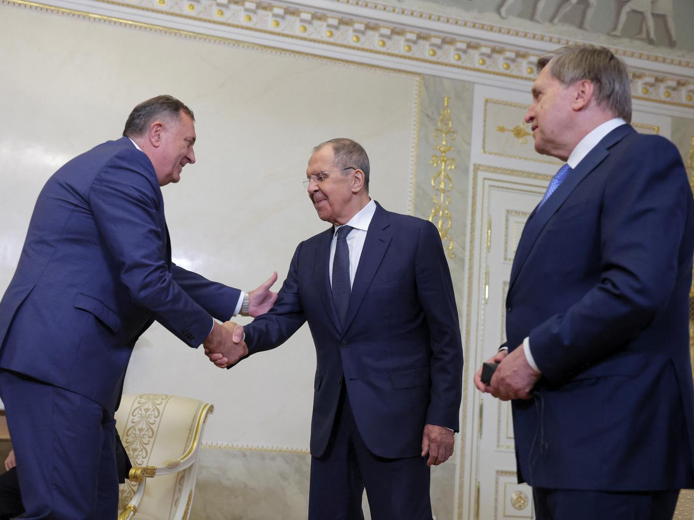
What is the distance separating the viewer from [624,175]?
1.72 metres

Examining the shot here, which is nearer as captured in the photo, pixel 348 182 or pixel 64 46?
pixel 348 182

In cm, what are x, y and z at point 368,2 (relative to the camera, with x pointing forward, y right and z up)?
(596, 18, 213)

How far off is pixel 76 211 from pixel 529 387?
5.20ft

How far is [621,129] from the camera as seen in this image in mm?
1903

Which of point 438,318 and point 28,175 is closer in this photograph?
point 438,318

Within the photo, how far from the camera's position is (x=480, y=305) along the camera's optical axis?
5.98 metres

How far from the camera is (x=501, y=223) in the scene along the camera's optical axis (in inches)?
242

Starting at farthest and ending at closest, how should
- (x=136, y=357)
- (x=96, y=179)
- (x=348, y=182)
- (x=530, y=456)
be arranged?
(x=136, y=357) → (x=348, y=182) → (x=96, y=179) → (x=530, y=456)

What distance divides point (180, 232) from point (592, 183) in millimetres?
4124

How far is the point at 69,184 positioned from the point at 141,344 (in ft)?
9.81

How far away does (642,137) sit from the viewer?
5.83 feet

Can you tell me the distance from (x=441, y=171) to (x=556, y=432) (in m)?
4.51

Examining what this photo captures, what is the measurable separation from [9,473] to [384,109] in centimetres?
401

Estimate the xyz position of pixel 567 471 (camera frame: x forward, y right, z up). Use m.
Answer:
(1.66, 0.50, -0.48)

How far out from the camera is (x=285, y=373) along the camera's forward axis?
5.48 metres

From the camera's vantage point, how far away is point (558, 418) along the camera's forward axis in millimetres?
1715

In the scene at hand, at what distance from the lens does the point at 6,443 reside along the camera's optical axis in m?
4.64

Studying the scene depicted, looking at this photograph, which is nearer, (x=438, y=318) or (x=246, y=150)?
(x=438, y=318)

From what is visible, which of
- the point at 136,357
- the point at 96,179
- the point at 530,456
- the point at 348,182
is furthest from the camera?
the point at 136,357

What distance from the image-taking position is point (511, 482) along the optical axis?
19.1 feet

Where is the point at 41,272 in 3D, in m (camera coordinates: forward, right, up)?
(2.33, -0.99, -0.04)

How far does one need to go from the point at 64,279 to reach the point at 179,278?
1.06 meters
